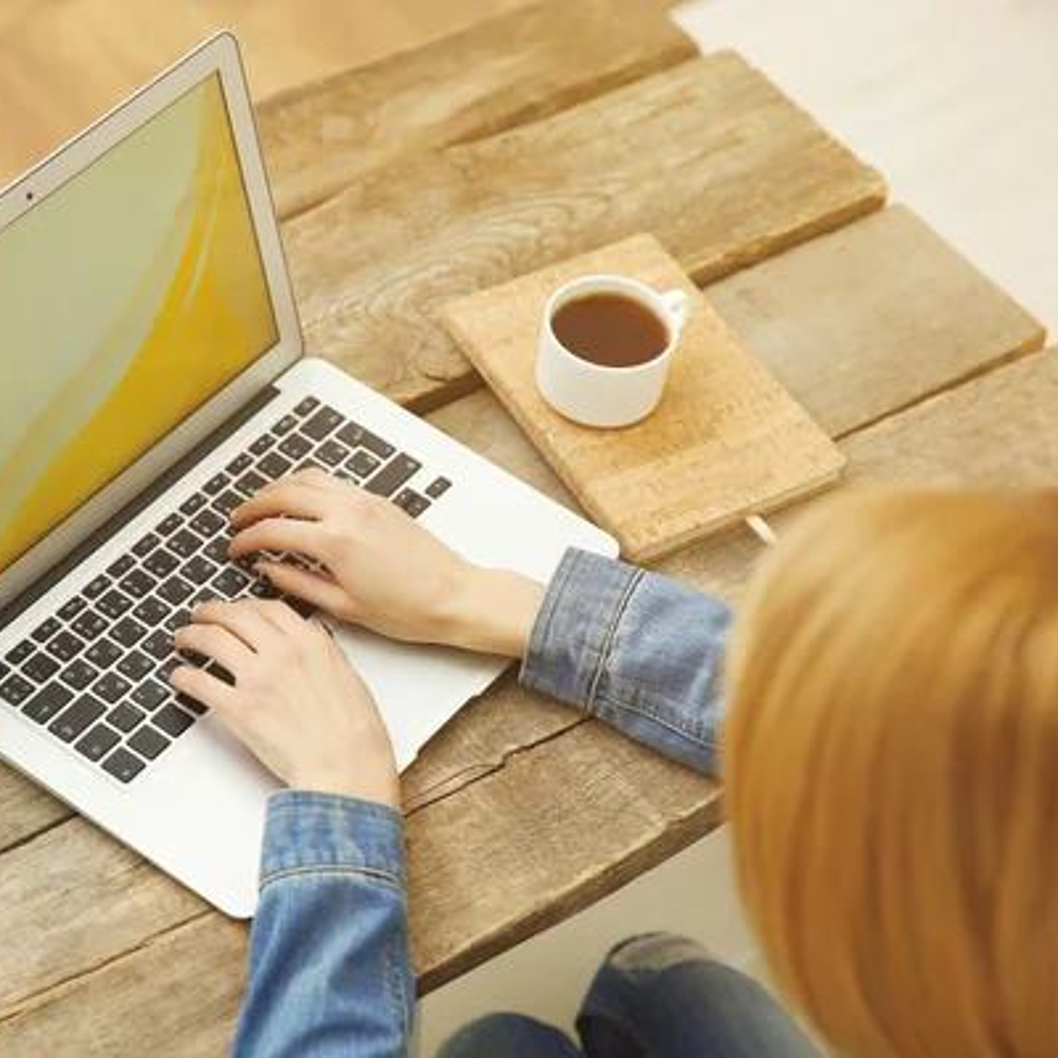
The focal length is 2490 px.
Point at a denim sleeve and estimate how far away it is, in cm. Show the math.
Position in the image: (633, 654)
Opposite edges: (548, 585), (718, 723)
Size in the image = √((718 - 548)² + (723 - 585)²) = 219 px
True size ≈ 12.2 cm
Distance = focal length × true size / size in the image = 2490 × 12.2 / 219 = 138.7 cm
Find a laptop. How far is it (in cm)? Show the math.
Position in the image: (125, 472)
Opposite edges: (46, 162), (244, 916)
Size in the image = √((244 - 46)² + (916 - 162)²) = 780 px
True size ≈ 43.9 cm
Distance = focal length × true size / size in the image = 2490 × 43.9 / 780 = 140.1 cm
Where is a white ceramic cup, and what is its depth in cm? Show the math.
Position in the image: (601, 382)
Opposite edges: (564, 416), (667, 292)
Size in the image = √((667 - 564)² + (416 - 292)²) = 161 px
True size ≈ 9.7 cm
Distance = focal length × true size / size in the image = 2490 × 9.7 / 161 = 150.0 cm
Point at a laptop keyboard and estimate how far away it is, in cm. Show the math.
Position in the image: (160, 593)
Opposite edges: (43, 726), (366, 429)
Size in the image = √((366 - 43)² + (726 - 429)²) = 439 px
True size ≈ 25.0 cm
Distance = focal length × true size / size in the image = 2490 × 25.0 / 439 = 141.8 cm
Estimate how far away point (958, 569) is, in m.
1.049
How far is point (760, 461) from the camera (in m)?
1.494
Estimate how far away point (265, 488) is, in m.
1.456
